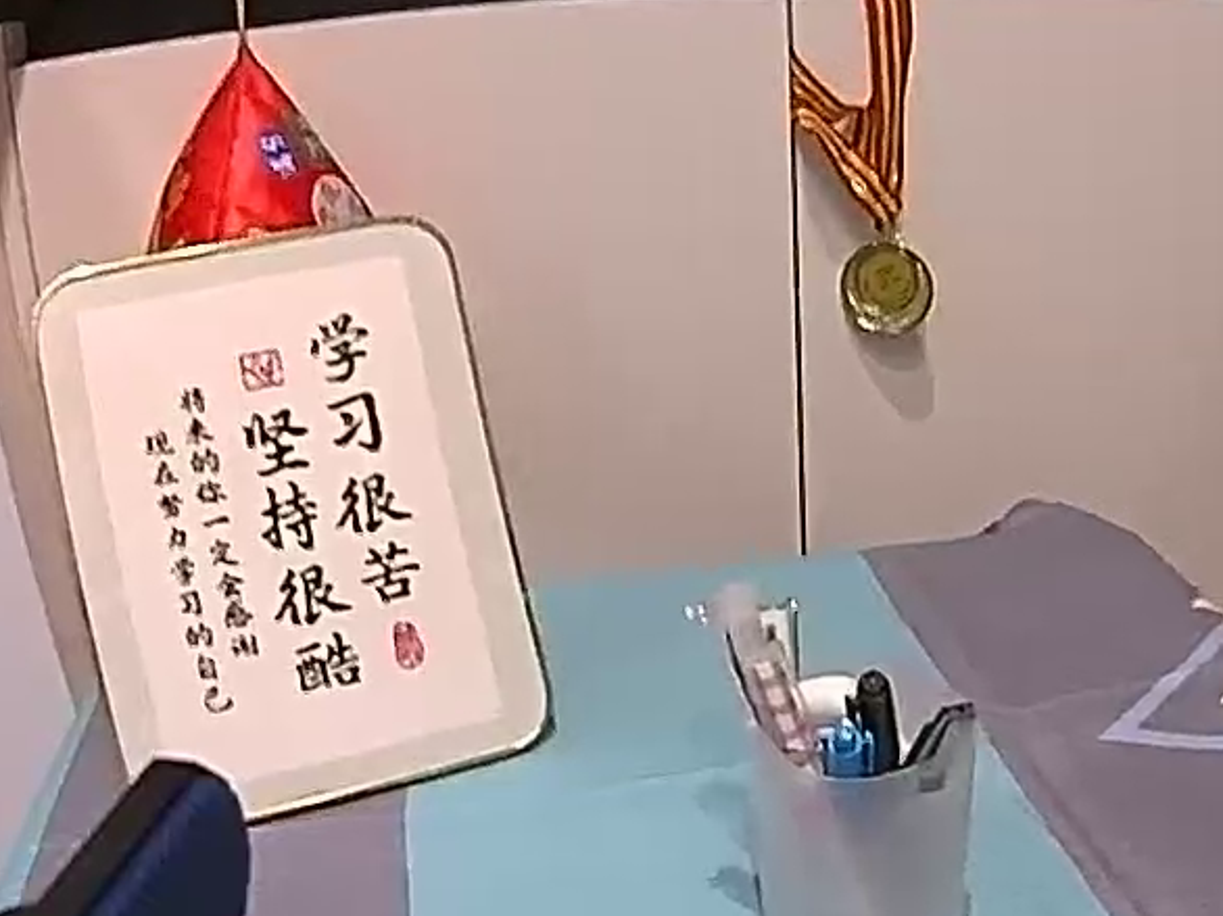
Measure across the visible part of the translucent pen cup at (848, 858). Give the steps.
Real size: about 7.0 cm
Opposite edges: (754, 860), (969, 856)
Size in pixels = sqrt((969 - 754)^2 + (860 - 856)^2) = 215 px
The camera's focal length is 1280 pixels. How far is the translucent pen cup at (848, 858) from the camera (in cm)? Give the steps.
Depth = focal length * real size / size in pixels = 1280 * 7.0 / 215 = 41.7 cm
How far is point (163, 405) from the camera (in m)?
0.490
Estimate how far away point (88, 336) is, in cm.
47.8
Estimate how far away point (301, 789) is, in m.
0.492
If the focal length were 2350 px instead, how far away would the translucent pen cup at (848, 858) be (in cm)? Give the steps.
Depth = focal length * real size / size in pixels = 2350 * 7.0 / 215 = 76.5 cm
